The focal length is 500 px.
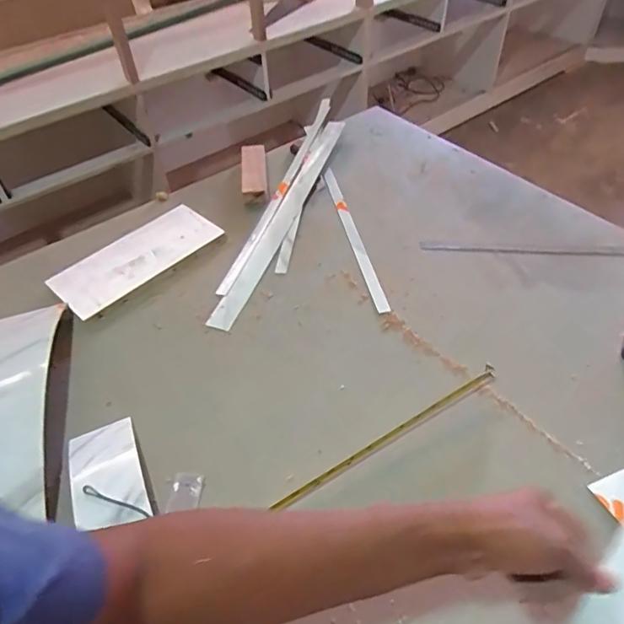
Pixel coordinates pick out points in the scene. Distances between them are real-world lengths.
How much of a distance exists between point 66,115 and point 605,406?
1822 millimetres

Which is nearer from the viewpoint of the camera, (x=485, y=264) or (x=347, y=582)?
(x=347, y=582)

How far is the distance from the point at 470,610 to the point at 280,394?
0.381m

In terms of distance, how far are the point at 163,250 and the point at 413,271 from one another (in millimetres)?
456

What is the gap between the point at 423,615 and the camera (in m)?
0.506

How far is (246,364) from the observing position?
2.554 feet

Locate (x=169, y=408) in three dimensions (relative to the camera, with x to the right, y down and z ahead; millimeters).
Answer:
(-216, 146, 753)

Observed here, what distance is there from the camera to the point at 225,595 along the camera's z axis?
1.131 ft

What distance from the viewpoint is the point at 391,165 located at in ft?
3.659

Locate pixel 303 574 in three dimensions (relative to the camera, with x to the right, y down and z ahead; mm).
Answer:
(-6, 186, 353)

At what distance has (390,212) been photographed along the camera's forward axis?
1008mm

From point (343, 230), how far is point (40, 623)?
78.8cm

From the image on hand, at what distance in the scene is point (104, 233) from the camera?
100.6 centimetres

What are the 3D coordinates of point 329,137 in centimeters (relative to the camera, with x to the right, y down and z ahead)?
(4.5, -45.2, 129.6)

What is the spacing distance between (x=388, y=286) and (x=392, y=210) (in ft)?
0.771

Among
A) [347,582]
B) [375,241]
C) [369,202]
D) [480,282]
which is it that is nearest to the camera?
[347,582]

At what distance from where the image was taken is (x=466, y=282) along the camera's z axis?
0.838m

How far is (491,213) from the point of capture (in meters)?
0.976

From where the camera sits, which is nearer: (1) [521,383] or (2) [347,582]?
(2) [347,582]

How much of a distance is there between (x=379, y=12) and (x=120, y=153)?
1443 mm

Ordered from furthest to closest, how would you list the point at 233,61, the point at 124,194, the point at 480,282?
the point at 124,194 > the point at 233,61 > the point at 480,282

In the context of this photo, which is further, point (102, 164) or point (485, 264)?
point (102, 164)

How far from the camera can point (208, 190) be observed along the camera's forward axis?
42.73 inches
